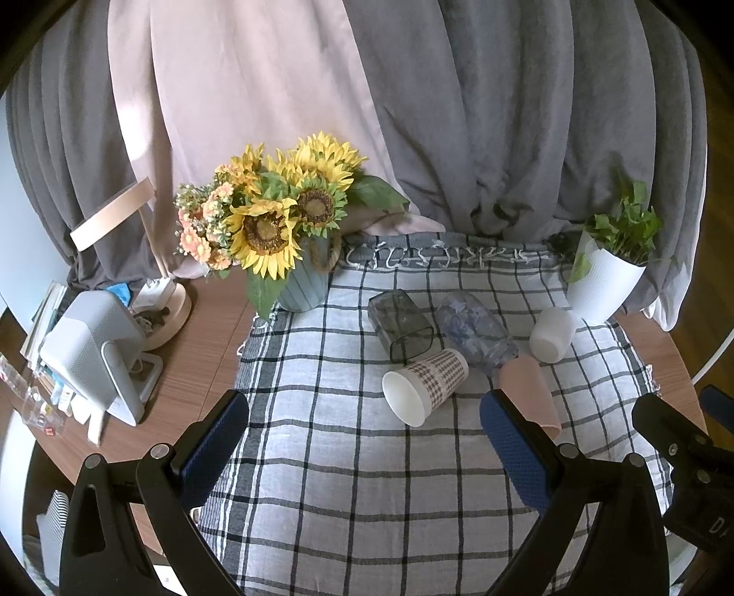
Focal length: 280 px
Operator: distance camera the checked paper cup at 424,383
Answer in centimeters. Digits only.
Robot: 29.3
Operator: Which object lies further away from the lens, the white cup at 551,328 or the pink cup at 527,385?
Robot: white cup
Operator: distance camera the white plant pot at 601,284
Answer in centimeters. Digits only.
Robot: 34.5
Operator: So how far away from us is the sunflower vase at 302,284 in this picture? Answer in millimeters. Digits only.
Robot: 430
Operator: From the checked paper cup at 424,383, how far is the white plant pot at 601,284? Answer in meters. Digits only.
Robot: 0.355
